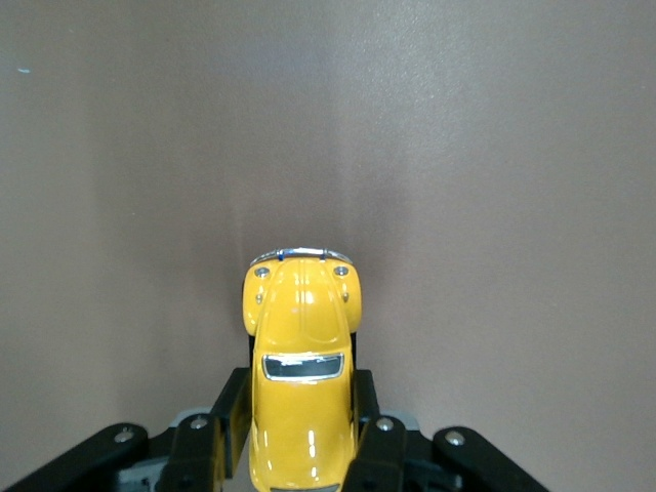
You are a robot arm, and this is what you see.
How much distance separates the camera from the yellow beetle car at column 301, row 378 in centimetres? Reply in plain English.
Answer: From the viewpoint of this photo, the yellow beetle car at column 301, row 378 is 13.9 centimetres away.
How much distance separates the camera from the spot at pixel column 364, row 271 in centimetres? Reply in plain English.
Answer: From the viewpoint of this photo, the spot at pixel column 364, row 271 is 17.9 centimetres away.
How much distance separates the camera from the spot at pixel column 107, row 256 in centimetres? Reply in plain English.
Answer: From the viewpoint of this photo, the spot at pixel column 107, row 256 is 18.0 centimetres away.
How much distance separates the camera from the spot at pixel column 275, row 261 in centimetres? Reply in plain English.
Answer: From the viewpoint of this photo, the spot at pixel column 275, row 261 is 15.5 centimetres away.
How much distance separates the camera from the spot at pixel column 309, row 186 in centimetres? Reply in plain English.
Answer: From the viewpoint of this photo, the spot at pixel column 309, row 186 is 17.6 centimetres away.
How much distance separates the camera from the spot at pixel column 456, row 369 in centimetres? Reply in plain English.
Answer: From the viewpoint of this photo, the spot at pixel column 456, row 369 is 18.2 centimetres away.
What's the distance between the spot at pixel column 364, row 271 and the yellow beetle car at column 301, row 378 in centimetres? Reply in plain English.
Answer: The direct distance between the spot at pixel column 364, row 271 and the yellow beetle car at column 301, row 378 works out to 5.9 centimetres.
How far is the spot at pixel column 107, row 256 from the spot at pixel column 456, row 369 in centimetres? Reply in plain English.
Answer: The direct distance between the spot at pixel column 107, row 256 and the spot at pixel column 456, row 369 works out to 16.9 centimetres.
